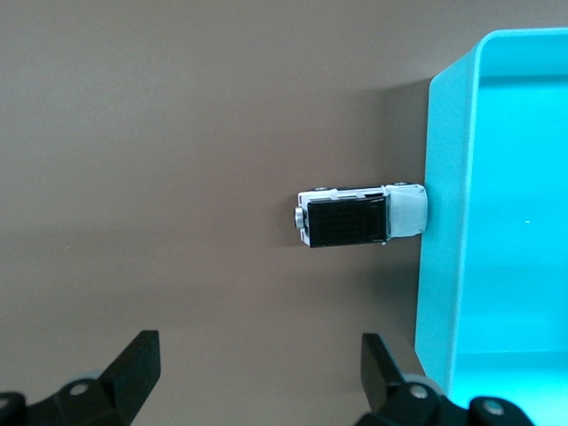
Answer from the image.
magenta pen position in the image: Not in view.
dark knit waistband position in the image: Not in view.
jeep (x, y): (359, 216)
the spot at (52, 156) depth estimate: 341 mm.
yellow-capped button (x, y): No yellow-capped button visible.
